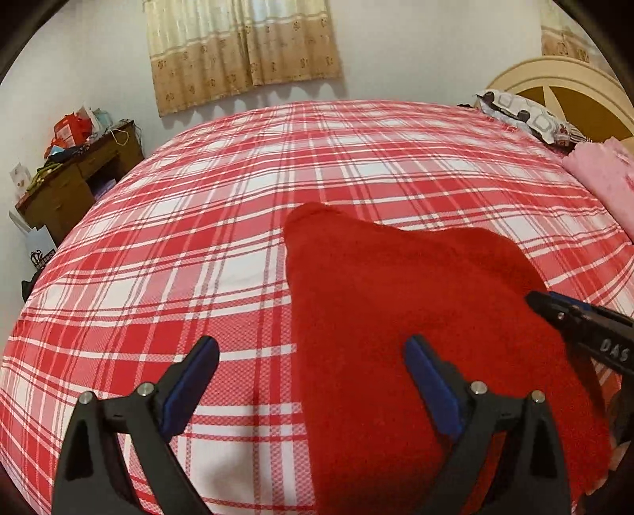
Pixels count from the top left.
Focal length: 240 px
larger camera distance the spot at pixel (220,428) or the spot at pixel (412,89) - The spot at pixel (412,89).
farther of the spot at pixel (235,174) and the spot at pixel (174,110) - The spot at pixel (174,110).
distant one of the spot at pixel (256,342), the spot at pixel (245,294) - The spot at pixel (245,294).
